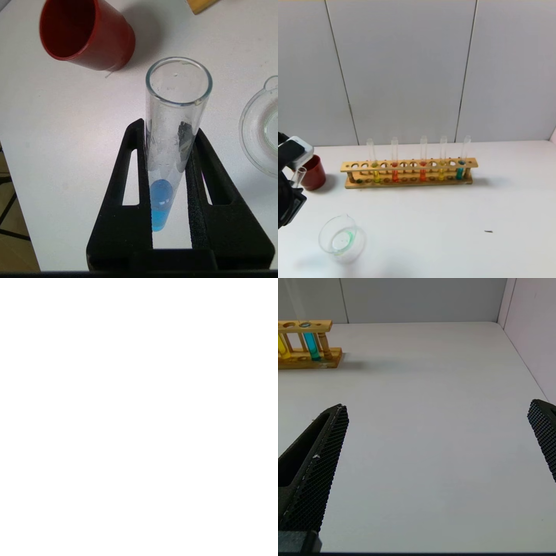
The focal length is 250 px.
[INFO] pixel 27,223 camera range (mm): 433
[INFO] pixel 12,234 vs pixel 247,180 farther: pixel 12,234
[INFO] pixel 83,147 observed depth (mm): 371
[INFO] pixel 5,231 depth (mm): 1374
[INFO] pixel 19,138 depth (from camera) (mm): 436
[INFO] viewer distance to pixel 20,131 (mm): 433
